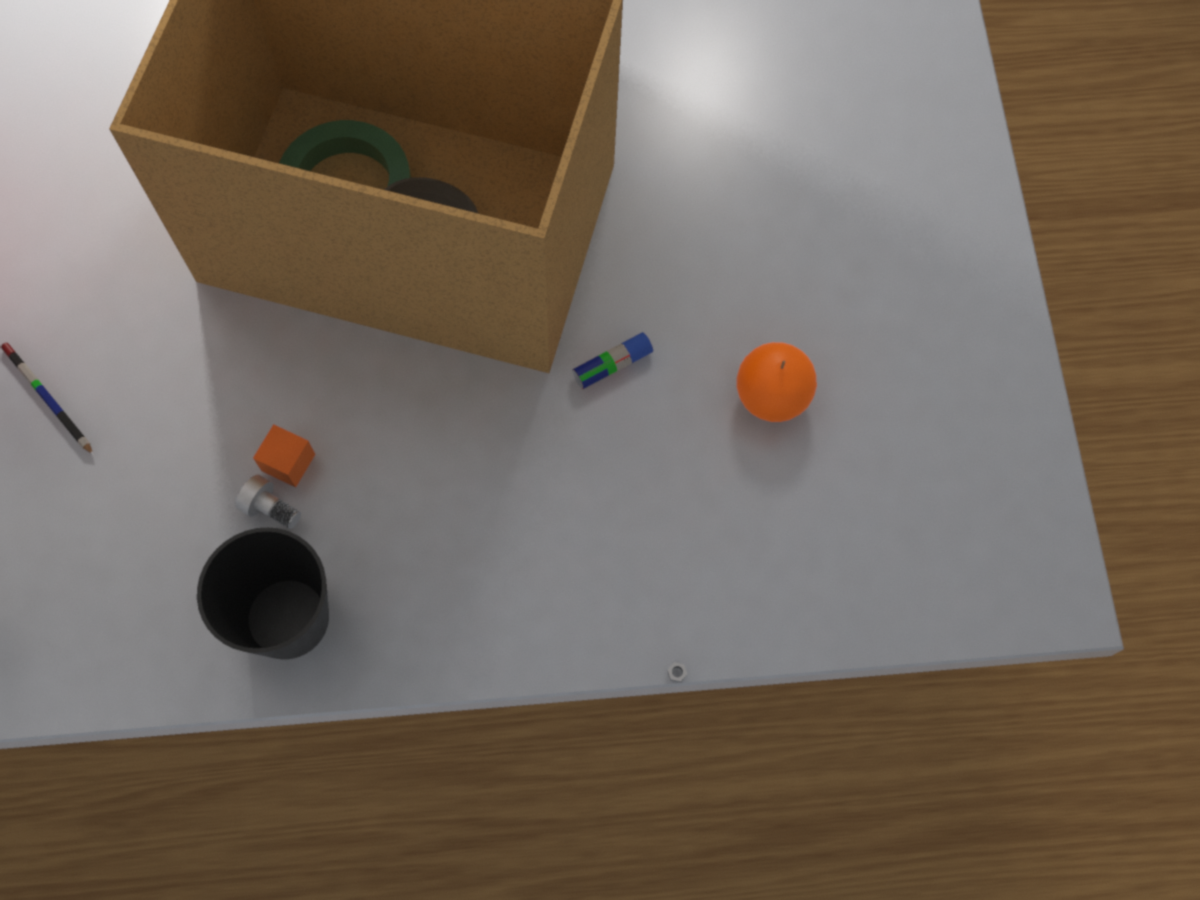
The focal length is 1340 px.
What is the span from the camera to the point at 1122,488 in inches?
67.45

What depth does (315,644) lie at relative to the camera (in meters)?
0.984

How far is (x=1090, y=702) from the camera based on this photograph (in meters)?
1.618

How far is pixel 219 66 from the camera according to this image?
1019mm

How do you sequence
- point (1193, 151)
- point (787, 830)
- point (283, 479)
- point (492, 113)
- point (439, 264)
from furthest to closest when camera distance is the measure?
point (1193, 151), point (787, 830), point (492, 113), point (283, 479), point (439, 264)

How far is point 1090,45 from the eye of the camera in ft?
6.390

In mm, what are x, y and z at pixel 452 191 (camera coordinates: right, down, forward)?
(-121, -212, 1099)

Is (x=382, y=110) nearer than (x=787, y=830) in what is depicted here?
Yes

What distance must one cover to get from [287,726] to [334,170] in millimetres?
741

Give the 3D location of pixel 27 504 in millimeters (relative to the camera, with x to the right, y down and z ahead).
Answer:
(-439, 42, 1027)

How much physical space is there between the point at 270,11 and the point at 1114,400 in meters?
1.199

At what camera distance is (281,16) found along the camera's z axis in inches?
41.72

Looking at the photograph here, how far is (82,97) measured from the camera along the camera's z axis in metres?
1.153

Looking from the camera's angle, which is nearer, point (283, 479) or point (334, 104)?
point (283, 479)

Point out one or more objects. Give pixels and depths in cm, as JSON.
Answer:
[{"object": "bolt", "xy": [265, 502], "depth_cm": 100.8}, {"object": "block", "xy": [284, 455], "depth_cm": 101.3}]

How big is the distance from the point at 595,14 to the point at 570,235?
0.157m

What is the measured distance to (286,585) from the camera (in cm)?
100.5

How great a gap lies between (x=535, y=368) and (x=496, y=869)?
0.722m
